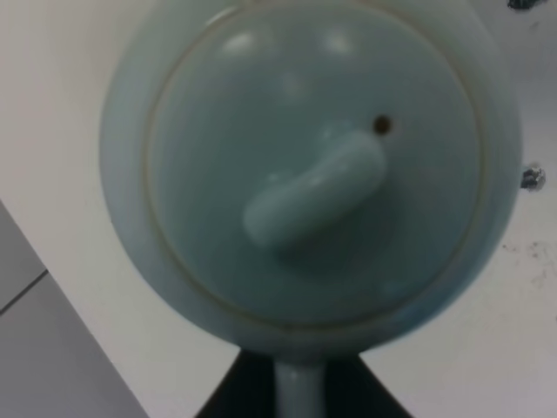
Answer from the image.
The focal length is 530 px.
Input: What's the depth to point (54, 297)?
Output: 47.3 cm
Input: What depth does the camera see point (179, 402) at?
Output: 36.8 cm
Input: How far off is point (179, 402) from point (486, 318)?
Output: 22.4 cm
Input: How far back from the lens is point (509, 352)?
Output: 24.6 cm
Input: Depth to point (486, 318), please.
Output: 23.8 cm
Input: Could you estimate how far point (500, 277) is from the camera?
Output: 22.3 cm
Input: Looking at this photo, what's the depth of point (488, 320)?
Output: 23.9 cm
